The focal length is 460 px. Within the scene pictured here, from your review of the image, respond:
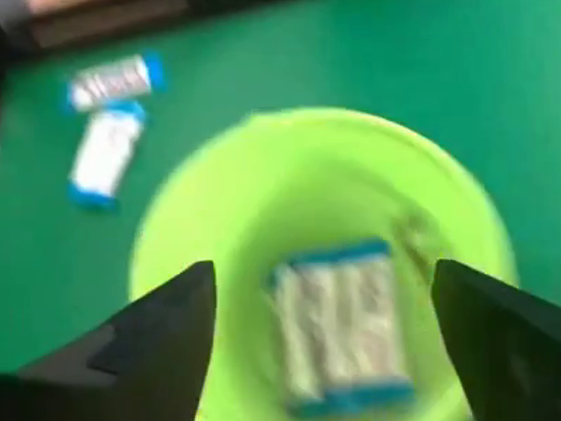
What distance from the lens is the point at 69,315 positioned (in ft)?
1.05

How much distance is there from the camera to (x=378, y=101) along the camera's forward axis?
356 millimetres

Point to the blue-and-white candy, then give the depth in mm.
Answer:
[341,327], 259 mm

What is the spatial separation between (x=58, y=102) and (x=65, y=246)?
156 mm

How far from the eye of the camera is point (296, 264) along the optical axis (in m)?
0.28

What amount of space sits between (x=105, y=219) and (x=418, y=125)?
0.811 ft

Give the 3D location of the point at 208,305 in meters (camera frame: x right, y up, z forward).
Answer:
(-0.015, -0.020, 0.096)

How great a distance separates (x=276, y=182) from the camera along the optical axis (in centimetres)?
24.7

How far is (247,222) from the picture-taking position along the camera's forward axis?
0.847ft

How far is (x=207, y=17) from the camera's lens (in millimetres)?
437

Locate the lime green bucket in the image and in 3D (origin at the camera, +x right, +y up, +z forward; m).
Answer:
[317, 187], at (0.020, 0.013, 0.253)

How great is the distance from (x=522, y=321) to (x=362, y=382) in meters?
0.18

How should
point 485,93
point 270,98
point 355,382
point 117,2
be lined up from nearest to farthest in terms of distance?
point 355,382
point 485,93
point 270,98
point 117,2

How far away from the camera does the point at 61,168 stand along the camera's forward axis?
0.39 metres

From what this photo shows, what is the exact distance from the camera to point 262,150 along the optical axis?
0.23m

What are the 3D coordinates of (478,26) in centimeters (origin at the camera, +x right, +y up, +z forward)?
(16.4, 15.3, 37.3)

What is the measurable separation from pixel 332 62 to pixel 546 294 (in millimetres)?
238

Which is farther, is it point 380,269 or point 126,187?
point 126,187

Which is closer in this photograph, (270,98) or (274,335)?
(274,335)
